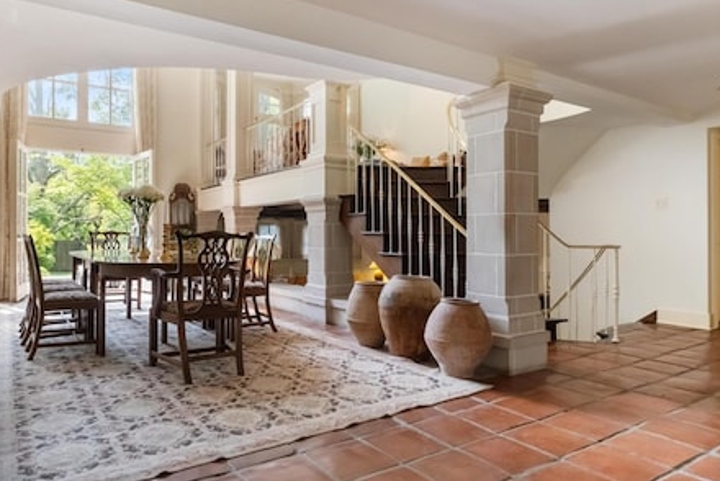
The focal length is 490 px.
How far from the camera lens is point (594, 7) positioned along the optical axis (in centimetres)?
271

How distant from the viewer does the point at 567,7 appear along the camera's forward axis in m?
2.70

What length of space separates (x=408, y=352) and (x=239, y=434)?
176 centimetres

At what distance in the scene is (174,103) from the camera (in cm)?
798

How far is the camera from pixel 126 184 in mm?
11086

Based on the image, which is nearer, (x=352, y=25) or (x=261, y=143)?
(x=352, y=25)

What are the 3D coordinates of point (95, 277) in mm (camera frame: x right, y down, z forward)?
(-2439, 340, 4275)

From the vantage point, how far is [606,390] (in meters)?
3.27

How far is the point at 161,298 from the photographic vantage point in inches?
134

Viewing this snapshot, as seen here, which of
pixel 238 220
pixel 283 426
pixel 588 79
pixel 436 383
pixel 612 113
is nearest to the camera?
pixel 283 426

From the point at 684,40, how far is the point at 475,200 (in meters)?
1.57

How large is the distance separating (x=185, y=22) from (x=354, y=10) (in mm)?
917

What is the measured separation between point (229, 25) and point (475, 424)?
234cm

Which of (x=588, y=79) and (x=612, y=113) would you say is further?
(x=612, y=113)

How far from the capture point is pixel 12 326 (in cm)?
449

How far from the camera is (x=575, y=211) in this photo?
21.2 ft

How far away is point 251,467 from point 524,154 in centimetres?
280

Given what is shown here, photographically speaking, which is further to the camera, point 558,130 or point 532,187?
point 558,130

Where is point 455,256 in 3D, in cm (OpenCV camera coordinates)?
(77, 13, 417)

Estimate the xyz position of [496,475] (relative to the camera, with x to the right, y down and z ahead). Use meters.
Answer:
(0.54, 0.94, 2.07)

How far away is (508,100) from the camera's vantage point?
3.52 metres

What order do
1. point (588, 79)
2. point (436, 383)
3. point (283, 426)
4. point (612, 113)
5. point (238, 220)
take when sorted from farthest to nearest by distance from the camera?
point (238, 220) → point (612, 113) → point (588, 79) → point (436, 383) → point (283, 426)

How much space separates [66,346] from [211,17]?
285 centimetres
